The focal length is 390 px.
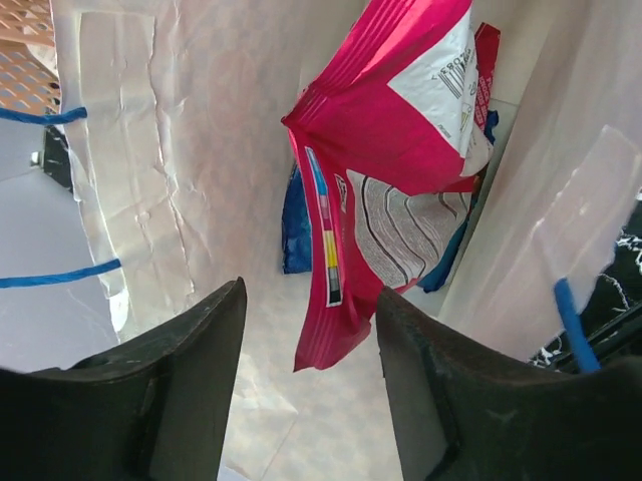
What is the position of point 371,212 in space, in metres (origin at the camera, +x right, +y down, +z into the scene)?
(0.023, -0.012, 0.154)

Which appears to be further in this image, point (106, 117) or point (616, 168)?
point (106, 117)

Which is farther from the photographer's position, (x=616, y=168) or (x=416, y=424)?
(x=616, y=168)

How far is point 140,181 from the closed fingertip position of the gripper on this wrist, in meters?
0.114

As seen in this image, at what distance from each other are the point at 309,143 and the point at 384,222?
5.0 cm

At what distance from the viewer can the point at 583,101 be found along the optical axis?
0.151m

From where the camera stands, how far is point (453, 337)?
3.62 inches

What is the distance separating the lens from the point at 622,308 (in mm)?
365

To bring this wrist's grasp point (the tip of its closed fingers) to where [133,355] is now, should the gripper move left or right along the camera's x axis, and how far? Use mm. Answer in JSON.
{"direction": "left", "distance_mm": 34}

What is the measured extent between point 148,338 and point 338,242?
0.068m

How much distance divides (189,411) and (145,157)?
153mm

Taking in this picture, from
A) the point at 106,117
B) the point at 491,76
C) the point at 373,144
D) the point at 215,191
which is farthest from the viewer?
the point at 491,76

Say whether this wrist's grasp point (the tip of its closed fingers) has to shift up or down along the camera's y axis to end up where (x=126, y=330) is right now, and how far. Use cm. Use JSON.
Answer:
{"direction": "down", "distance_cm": 2.8}

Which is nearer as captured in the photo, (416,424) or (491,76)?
(416,424)

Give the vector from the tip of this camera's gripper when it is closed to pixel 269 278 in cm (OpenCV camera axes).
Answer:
(-3.7, 1.2, 20.0)

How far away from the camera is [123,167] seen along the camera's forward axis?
0.629 feet

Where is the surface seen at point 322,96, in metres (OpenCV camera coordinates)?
(0.003, -0.048, 0.128)

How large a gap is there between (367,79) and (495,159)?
0.252 m

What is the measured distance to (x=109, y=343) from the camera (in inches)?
19.18

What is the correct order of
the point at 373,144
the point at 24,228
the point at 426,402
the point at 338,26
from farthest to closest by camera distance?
1. the point at 24,228
2. the point at 338,26
3. the point at 373,144
4. the point at 426,402

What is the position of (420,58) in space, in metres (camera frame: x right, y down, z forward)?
(0.036, -0.063, 0.133)

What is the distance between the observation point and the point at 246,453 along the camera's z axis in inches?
9.01

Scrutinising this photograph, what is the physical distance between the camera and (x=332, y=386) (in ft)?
0.923

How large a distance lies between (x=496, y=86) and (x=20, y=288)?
57.2 cm

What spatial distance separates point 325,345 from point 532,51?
0.302 metres

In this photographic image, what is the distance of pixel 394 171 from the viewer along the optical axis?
0.150 metres

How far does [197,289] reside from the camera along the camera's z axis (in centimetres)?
24.7
